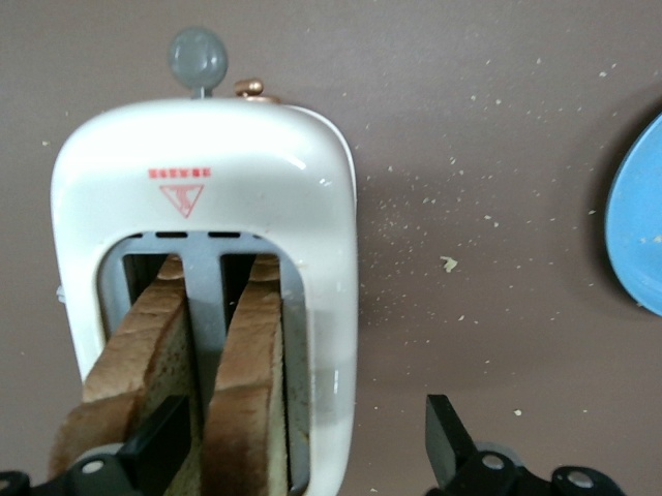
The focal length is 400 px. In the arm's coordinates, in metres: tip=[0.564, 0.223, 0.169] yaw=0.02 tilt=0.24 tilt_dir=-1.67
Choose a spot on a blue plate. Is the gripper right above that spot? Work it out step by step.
Blue plate: pixel (633, 219)
Spot straight below the gripper: (312, 379)
Error right in the picture ≈ 0.243 m
Error up in the picture ≈ 0.032 m
Picture right, in the arm's axes = (cos(yaw), sin(yaw)) = (cos(0.02), sin(0.02)) = (1.000, 0.020)
Picture up, in the arm's axes = (-sin(yaw), cos(yaw)) = (-0.020, 1.000)
Move = error right * picture right + error up * picture up = 0.243 * (1.000, 0.020) + 0.032 * (-0.020, 1.000) = (0.242, 0.037) m
Goal = tip + move = (0.564, 0.223) + (0.242, 0.037) = (0.806, 0.260) m
Distance to move = sqrt(0.242^2 + 0.037^2) = 0.245 m
Lined up (within 0.02 m)? 0.245 >= 0.02, so no
